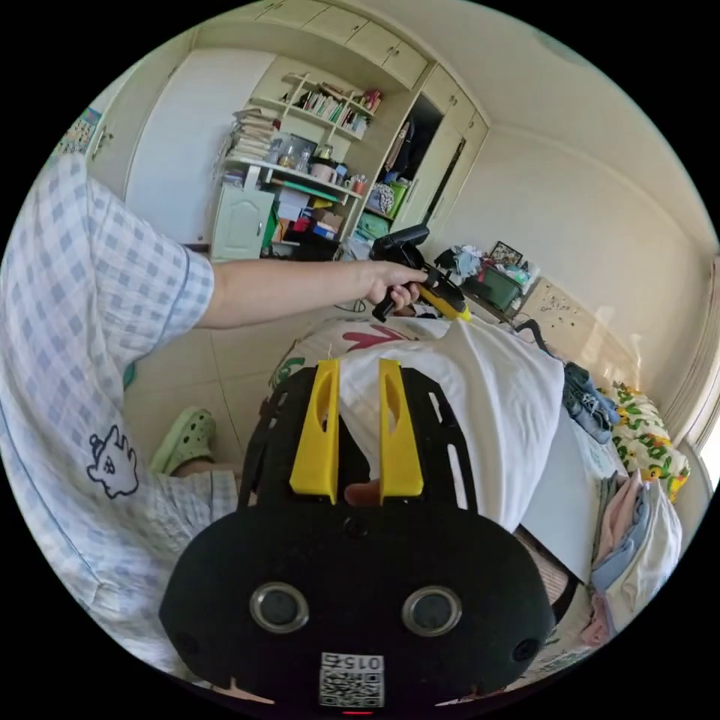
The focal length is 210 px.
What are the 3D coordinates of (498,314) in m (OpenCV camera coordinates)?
(1.357, -0.494, 1.774)

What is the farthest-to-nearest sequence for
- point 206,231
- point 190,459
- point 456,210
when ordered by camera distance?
point 456,210, point 206,231, point 190,459

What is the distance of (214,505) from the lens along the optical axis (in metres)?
0.240

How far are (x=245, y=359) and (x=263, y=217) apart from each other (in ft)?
4.237

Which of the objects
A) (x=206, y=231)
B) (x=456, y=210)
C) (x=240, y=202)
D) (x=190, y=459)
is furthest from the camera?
(x=456, y=210)

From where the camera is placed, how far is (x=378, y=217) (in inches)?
78.92

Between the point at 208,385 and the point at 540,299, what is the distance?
9.420ft

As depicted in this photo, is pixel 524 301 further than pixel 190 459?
Yes

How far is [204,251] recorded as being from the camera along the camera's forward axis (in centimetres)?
172.9

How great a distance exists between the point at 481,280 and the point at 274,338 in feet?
6.824

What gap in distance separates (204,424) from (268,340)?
647mm

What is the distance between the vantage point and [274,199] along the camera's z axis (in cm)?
150.7

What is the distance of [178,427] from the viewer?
1.392ft

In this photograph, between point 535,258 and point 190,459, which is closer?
point 190,459

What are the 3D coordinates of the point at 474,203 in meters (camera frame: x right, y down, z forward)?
(1.502, -2.107, 2.037)

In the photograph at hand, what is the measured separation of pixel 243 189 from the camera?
111.8 centimetres

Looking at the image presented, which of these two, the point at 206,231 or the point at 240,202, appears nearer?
the point at 240,202

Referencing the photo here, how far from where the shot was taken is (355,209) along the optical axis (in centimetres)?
175.8

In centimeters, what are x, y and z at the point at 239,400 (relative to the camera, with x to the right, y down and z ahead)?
(-46.3, 13.7, 73.6)

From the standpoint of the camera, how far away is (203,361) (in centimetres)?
79.4

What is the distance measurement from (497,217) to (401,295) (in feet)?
9.306

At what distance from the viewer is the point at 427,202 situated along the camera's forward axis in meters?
2.027

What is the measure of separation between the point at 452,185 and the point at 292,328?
268.4 centimetres
